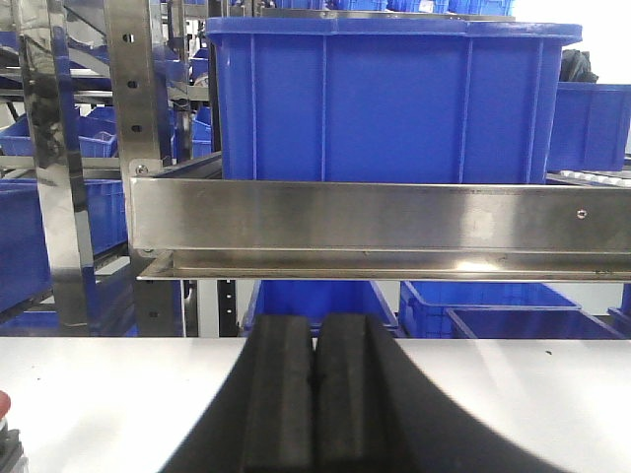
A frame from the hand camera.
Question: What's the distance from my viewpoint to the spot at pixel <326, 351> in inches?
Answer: Roughly 3.9 inches from the viewpoint.

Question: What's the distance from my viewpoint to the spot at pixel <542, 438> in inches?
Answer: Roughly 15.7 inches from the viewpoint.

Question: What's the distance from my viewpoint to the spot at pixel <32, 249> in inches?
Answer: Roughly 30.1 inches from the viewpoint.

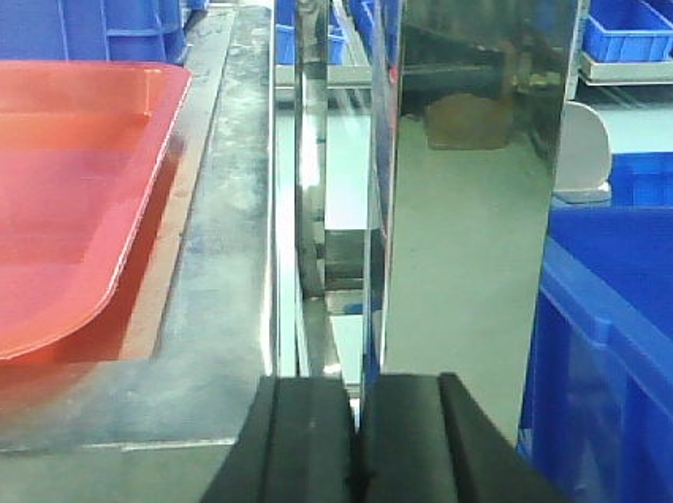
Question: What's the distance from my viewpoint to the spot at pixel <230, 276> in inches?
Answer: Roughly 10.3 inches from the viewpoint.

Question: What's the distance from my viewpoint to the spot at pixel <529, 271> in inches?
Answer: Roughly 9.1 inches from the viewpoint.

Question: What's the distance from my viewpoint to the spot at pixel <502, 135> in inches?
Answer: Roughly 7.9 inches from the viewpoint.

